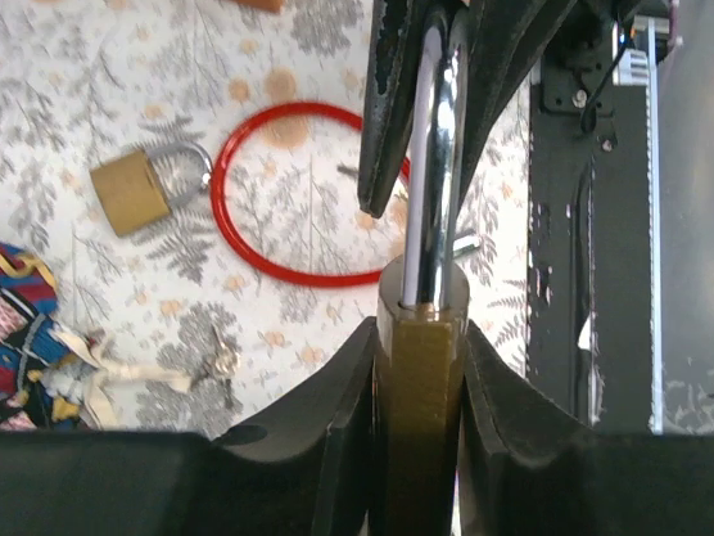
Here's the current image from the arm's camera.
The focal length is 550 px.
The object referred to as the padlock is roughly 9.9 centimeters long.
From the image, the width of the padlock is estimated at 6.2 centimeters.
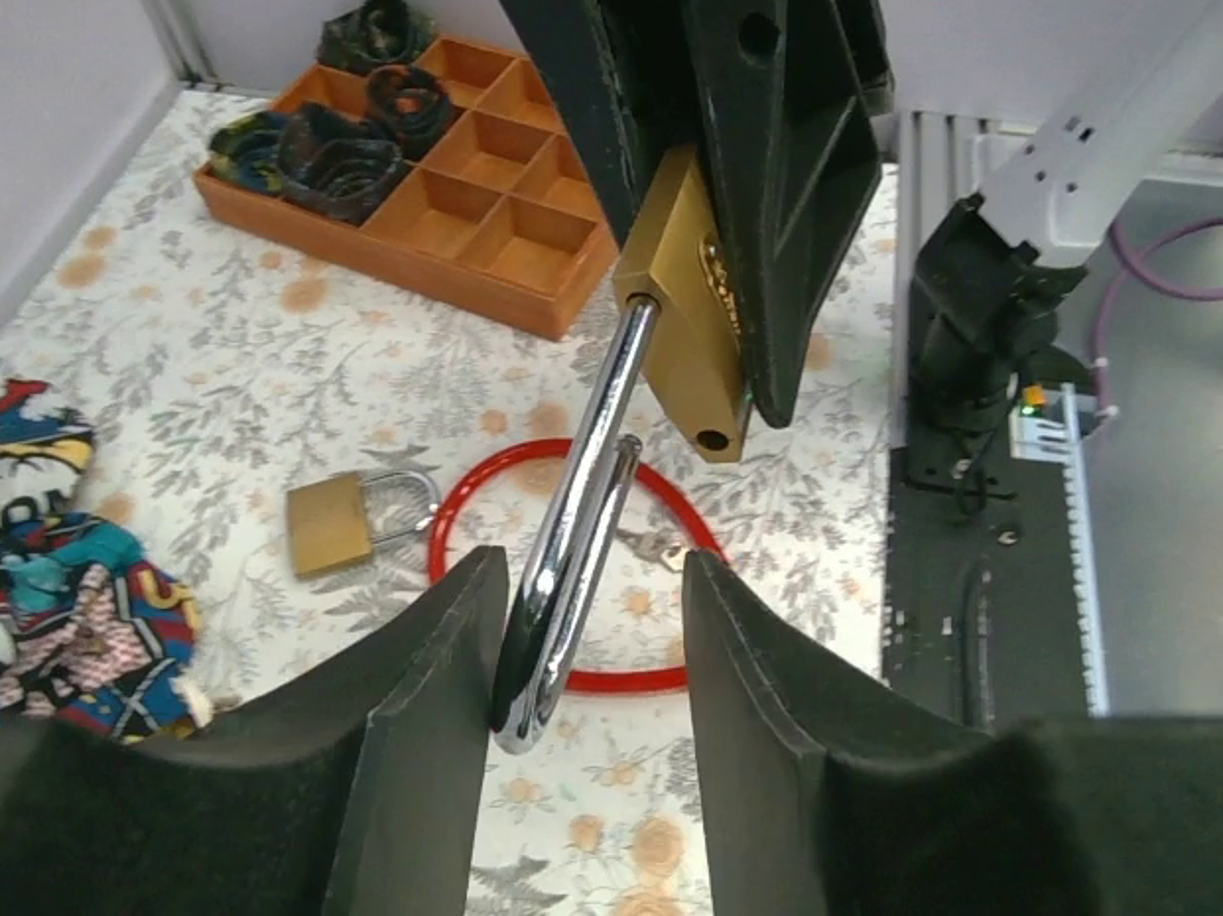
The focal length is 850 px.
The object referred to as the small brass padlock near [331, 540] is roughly 9.9 centimeters long.
